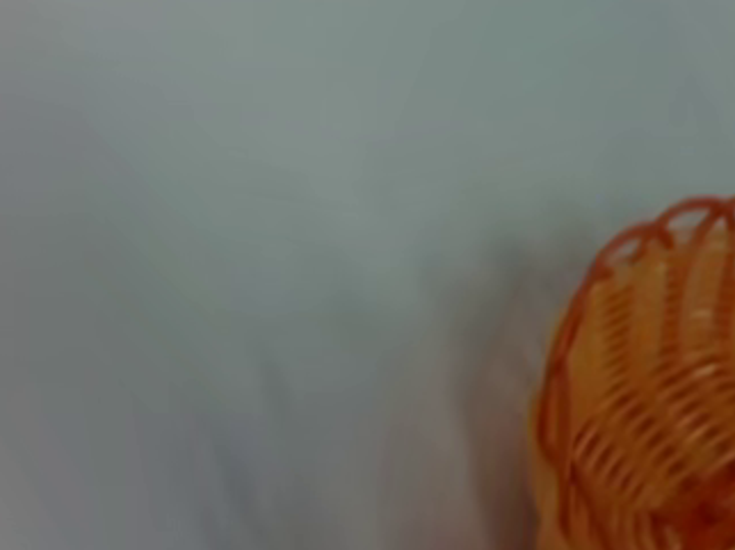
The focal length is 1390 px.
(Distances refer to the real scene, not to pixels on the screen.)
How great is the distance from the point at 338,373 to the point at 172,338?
0.144ft

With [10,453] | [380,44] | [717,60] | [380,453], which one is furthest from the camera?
[717,60]

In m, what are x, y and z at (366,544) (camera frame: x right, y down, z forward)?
(0.000, 0.061, 0.316)

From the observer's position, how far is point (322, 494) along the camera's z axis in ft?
1.04

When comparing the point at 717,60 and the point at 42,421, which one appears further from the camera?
the point at 717,60

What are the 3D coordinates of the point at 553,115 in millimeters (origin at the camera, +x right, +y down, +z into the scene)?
(58, -50, 433)

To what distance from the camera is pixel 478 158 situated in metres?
0.40

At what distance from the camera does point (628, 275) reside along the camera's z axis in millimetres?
356

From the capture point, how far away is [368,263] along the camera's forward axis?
359 mm

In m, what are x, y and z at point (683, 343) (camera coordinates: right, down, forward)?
(0.088, 0.019, 0.388)

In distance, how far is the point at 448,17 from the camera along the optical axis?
429mm

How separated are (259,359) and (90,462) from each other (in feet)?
0.17

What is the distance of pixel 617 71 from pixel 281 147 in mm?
152

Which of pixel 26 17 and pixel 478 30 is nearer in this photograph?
pixel 26 17

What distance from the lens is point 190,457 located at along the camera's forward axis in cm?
30.2

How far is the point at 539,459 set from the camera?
1.076 feet

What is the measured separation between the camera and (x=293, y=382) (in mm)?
327

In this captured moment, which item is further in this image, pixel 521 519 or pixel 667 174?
pixel 667 174

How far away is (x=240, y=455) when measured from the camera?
12.17 inches

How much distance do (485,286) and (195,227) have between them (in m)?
0.09

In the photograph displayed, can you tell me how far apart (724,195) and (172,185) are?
0.21 m

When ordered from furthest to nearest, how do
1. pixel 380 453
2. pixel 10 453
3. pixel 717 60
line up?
pixel 717 60 → pixel 380 453 → pixel 10 453

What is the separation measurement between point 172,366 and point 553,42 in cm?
20.1
